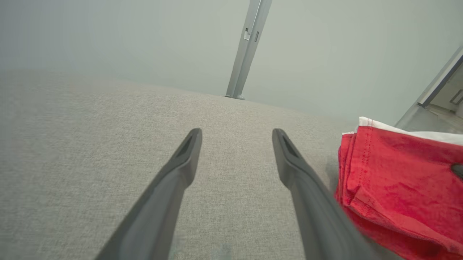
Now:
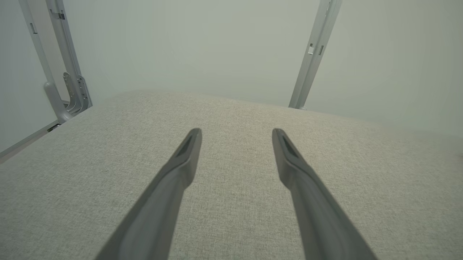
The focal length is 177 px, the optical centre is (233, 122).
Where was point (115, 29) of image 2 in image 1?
out of view
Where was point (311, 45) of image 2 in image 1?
[246, 30]
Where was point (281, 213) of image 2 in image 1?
[177, 232]
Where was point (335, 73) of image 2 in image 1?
[270, 62]
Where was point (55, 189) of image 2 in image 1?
out of view
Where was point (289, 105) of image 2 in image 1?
[227, 93]
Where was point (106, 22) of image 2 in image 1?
out of view
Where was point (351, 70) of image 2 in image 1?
[285, 60]
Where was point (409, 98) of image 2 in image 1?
[332, 88]
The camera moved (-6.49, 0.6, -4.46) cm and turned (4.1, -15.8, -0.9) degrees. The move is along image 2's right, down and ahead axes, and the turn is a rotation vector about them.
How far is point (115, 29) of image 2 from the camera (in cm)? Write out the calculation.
Same point in image 1: out of view, so can't triangulate
Depth ≈ 69.5 cm
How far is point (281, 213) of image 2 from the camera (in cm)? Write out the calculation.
Same point in image 1: (177, 232)
Lens distortion: small
Corrected for the turn = (177, 232) rotated by (-4.1, 15.8, 0.9) degrees = (224, 244)
Disparity in x = 224 − 281 = -57 px
Pixels from centre = 224 − 233 = -9 px
Depth = (focal length × move right − pixels from centre × move ahead) ÷ disparity = (177 × (-6.49) − (-9) × (-4.46)) ÷ (-57) = (-1148.73 − 40.14) ÷ (-57) = -1188.87 ÷ (-57) = 20.9 cm
